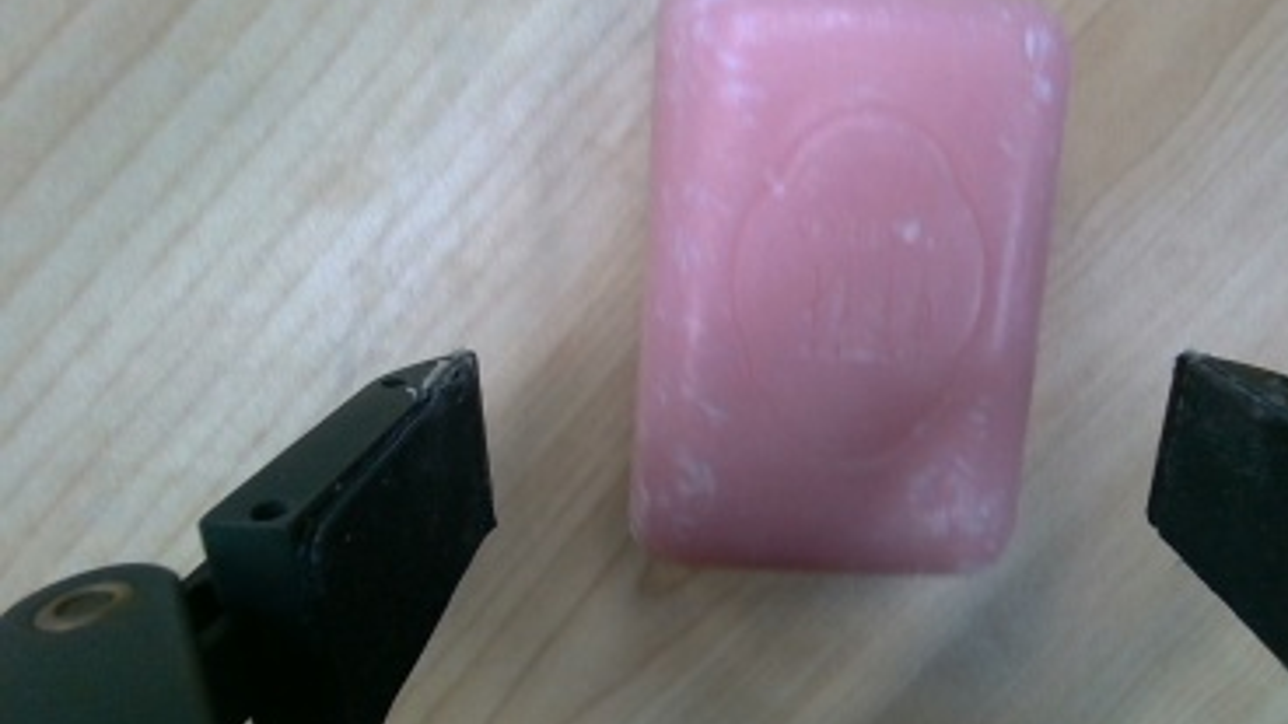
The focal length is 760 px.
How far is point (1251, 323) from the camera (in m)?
0.130
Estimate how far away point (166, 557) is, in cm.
12.1
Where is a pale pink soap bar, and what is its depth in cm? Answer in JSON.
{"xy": [862, 96], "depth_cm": 9.0}
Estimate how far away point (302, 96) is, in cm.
11.1
